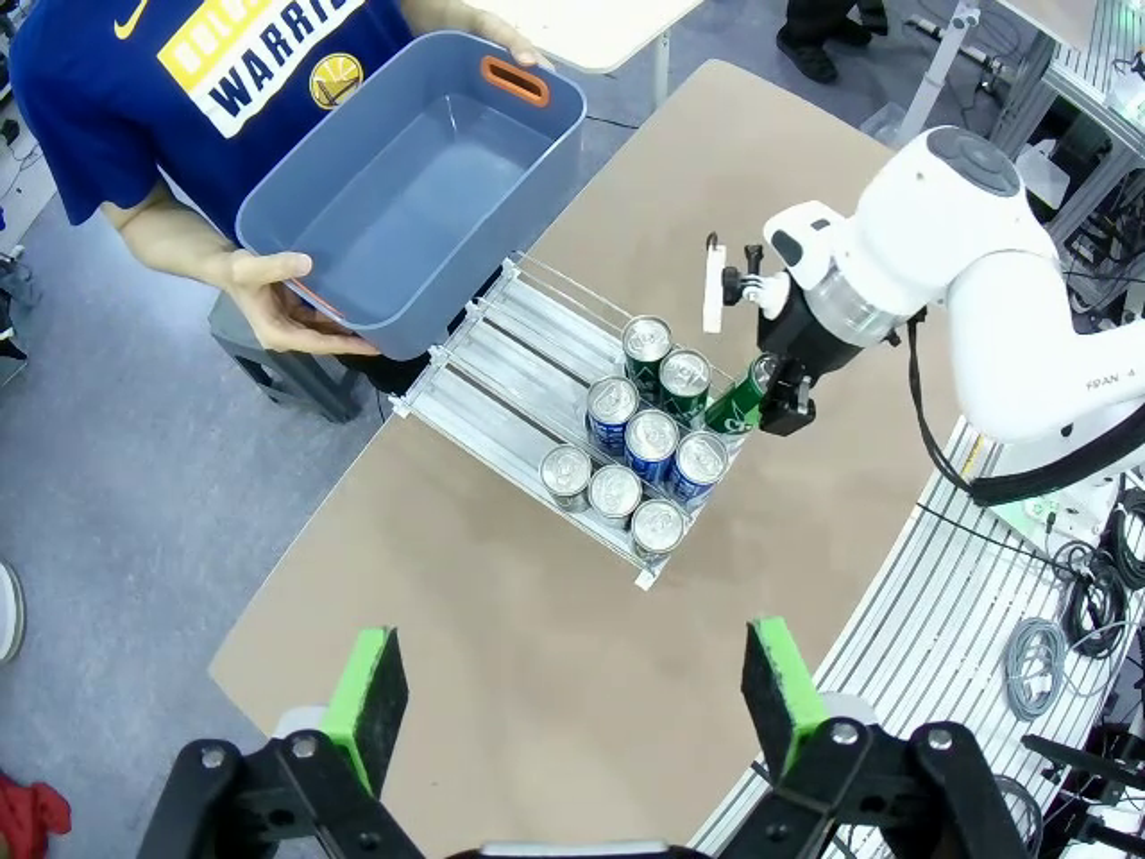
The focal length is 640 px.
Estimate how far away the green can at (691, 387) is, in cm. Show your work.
Physical size ≈ 4.8 cm
Opposite edges: (661, 387), (709, 387)
Apparent size = 709 - 661 = 48 px
Depth = focal length * physical size / apparent size = 640 * 4.8 / 48 = 64.0 cm
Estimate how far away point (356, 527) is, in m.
0.755
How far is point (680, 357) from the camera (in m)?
0.631
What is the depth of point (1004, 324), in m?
0.338
